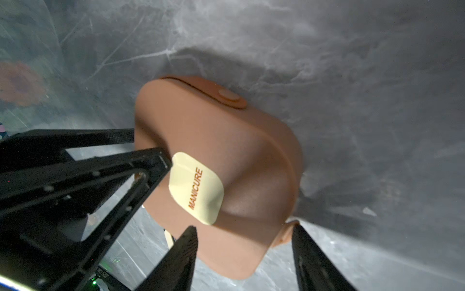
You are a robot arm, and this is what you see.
From the hand's current position, the label is to the left.
The along-axis distance from the fingertips to the snap button works out to 1 inch.
